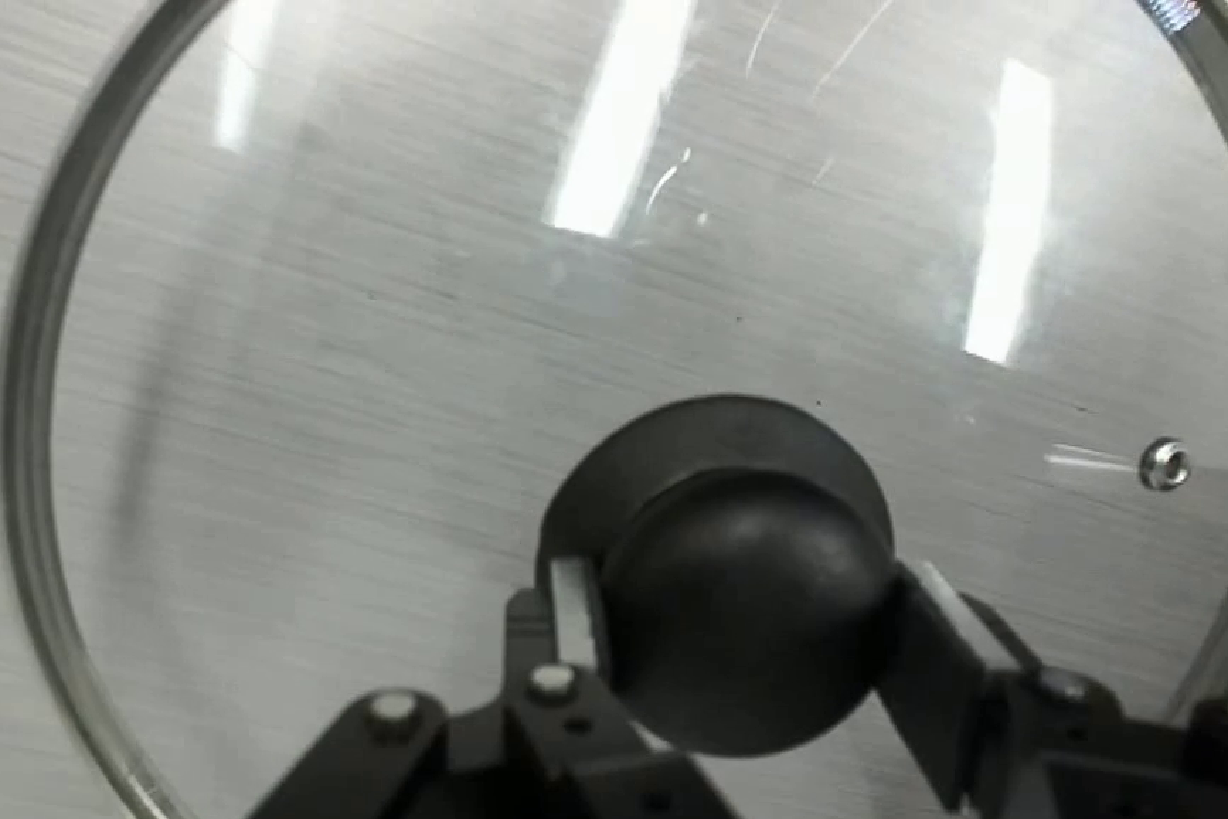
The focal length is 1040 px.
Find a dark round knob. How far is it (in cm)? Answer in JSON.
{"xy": [748, 571], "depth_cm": 14.7}
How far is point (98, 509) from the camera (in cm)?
26.7
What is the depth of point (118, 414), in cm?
26.1
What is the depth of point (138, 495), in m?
0.267
